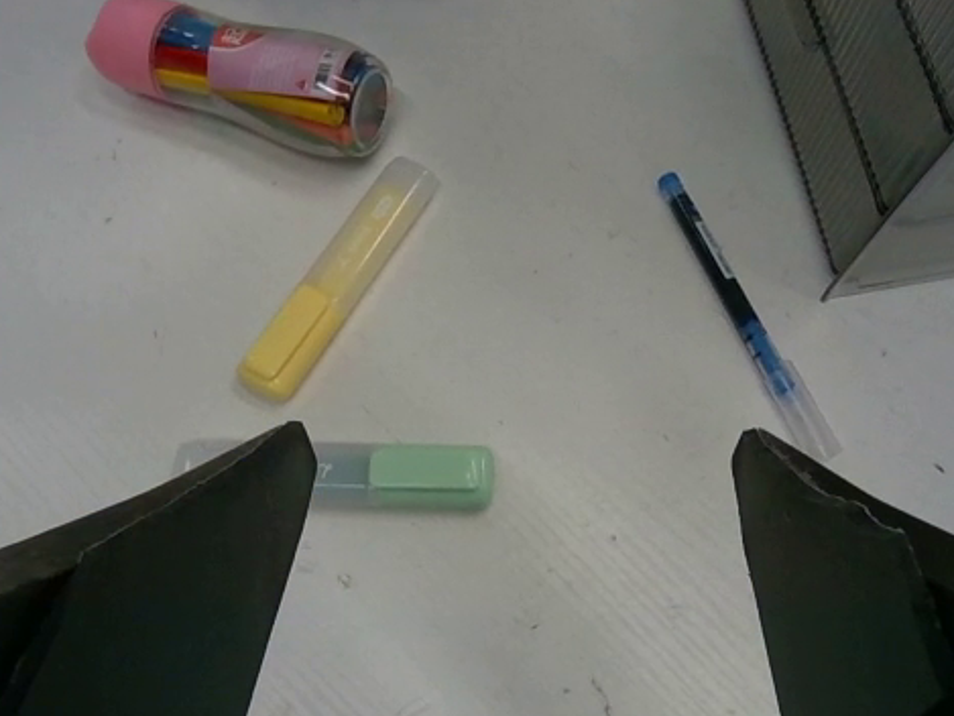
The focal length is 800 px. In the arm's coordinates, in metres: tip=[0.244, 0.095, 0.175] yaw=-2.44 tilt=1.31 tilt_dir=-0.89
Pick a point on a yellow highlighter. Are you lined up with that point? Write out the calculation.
Yellow highlighter: pixel (295, 338)
Spot straight below the gripper: (514, 579)
Gap right in the picture ≈ -0.087 m
Gap up in the picture ≈ 0.087 m
Picture right, in the arm's axes = (cos(yaw), sin(yaw)) = (cos(-2.44), sin(-2.44)) = (-0.764, -0.645)
Picture up, in the arm's axes = (-sin(yaw), cos(yaw)) = (0.645, -0.764)
Move = gap right * picture right + gap up * picture up = -0.087 * (-0.764, -0.645) + 0.087 * (0.645, -0.764) = (0.123, -0.010) m
Target = tip + move = (0.244, 0.095) + (0.123, -0.010) = (0.367, 0.085) m
Distance to move = sqrt(0.123^2 + (-0.010)^2) = 0.123 m
Lined up (within 0.02 m)? 0.123 >= 0.02, so no
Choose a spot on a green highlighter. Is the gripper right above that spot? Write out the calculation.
Green highlighter: pixel (359, 474)
Spot straight below the gripper: (514, 579)
Gap right in the picture ≈ -0.059 m
Gap up in the picture ≈ 0.037 m
Picture right, in the arm's axes = (cos(yaw), sin(yaw)) = (cos(-2.44), sin(-2.44)) = (-0.764, -0.645)
Picture up, in the arm's axes = (-sin(yaw), cos(yaw)) = (0.645, -0.764)
Move = gap right * picture right + gap up * picture up = -0.059 * (-0.764, -0.645) + 0.037 * (0.645, -0.764) = (0.069, 0.010) m
Target = tip + move = (0.244, 0.095) + (0.069, 0.010) = (0.313, 0.105) m
Distance to move = sqrt(0.069^2 + 0.010^2) = 0.070 m
Lined up (within 0.02 m)? 0.070 >= 0.02, so no
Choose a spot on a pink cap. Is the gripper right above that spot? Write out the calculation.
Pink cap: pixel (118, 43)
Spot straight below the gripper: (514, 579)
Gap right in the picture ≈ -0.174 m
Gap up in the picture ≈ 0.212 m
Picture right, in the arm's axes = (cos(yaw), sin(yaw)) = (cos(-2.44), sin(-2.44)) = (-0.764, -0.645)
Picture up, in the arm's axes = (-sin(yaw), cos(yaw)) = (0.645, -0.764)
Move = gap right * picture right + gap up * picture up = -0.174 * (-0.764, -0.645) + 0.212 * (0.645, -0.764) = (0.270, -0.050) m
Target = tip + move = (0.244, 0.095) + (0.270, -0.050) = (0.514, 0.045) m
Distance to move = sqrt(0.270^2 + (-0.050)^2) = 0.275 m
Lined up (within 0.02 m)? 0.275 >= 0.02, so no
